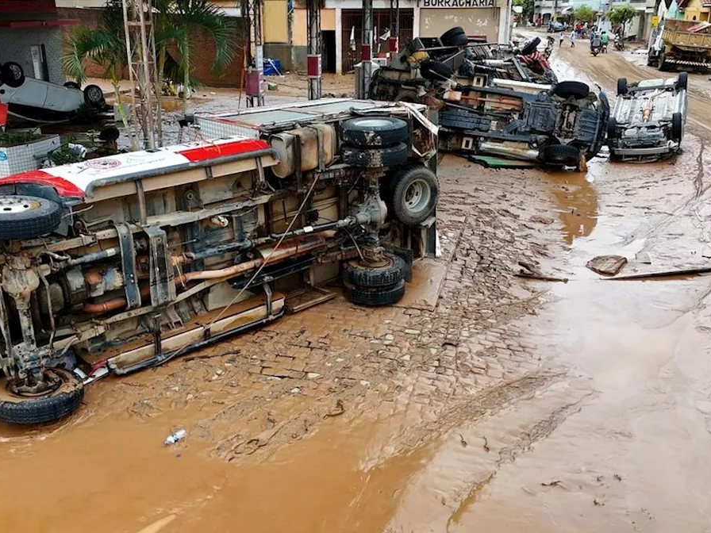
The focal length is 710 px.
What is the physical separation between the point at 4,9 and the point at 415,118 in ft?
43.3

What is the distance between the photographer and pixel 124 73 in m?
27.6

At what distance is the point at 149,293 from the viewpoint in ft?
21.6

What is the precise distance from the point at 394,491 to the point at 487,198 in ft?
28.6

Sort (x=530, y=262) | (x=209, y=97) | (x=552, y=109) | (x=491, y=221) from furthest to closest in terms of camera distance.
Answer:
(x=209, y=97) → (x=552, y=109) → (x=491, y=221) → (x=530, y=262)

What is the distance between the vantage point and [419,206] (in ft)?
29.0

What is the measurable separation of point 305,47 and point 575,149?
2128 centimetres

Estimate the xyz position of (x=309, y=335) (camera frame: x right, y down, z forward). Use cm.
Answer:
(-48, 72, 738)

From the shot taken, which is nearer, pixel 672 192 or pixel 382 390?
pixel 382 390

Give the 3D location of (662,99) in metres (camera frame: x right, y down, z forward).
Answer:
(7.24, -3.94, 16.93)

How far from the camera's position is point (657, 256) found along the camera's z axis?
10151 mm

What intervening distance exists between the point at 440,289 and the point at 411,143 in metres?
1.82

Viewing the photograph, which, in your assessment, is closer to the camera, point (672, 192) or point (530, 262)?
point (530, 262)

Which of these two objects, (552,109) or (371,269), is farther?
(552,109)

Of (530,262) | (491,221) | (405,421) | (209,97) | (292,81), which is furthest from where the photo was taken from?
(292,81)

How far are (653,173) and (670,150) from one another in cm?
112

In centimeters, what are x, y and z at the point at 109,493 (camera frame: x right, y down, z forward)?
(-173, 160, 494)

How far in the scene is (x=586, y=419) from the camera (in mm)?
6048

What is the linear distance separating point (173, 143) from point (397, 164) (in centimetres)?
867

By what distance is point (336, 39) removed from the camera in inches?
1322

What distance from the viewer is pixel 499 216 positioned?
12.0 meters

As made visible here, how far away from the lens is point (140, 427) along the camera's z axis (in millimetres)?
5718

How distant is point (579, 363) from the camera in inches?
278
